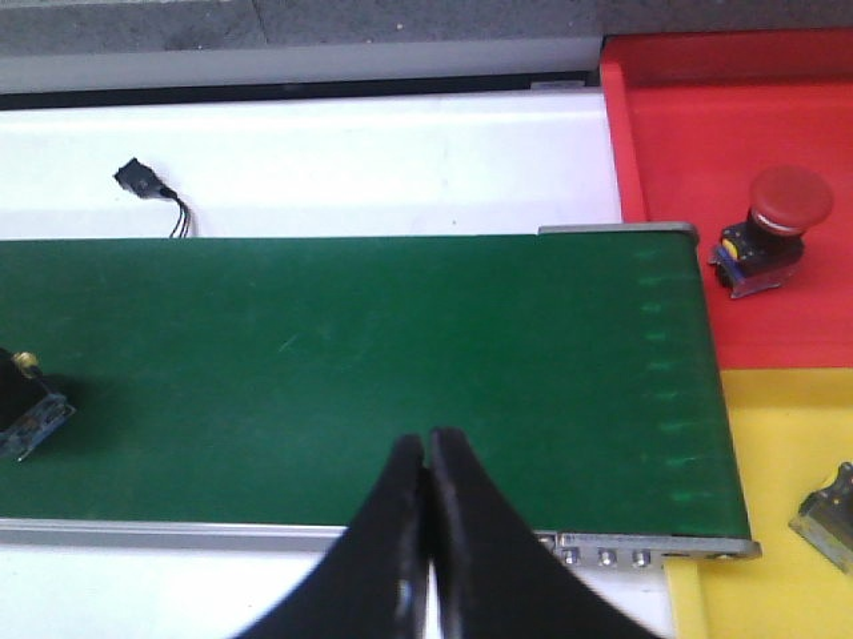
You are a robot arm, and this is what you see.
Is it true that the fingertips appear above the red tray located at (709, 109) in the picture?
no
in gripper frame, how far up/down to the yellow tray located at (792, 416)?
0.100 m down
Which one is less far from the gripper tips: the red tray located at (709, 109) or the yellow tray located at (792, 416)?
the yellow tray
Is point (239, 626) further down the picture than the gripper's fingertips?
yes
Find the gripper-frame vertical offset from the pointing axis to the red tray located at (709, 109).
0.039 m up
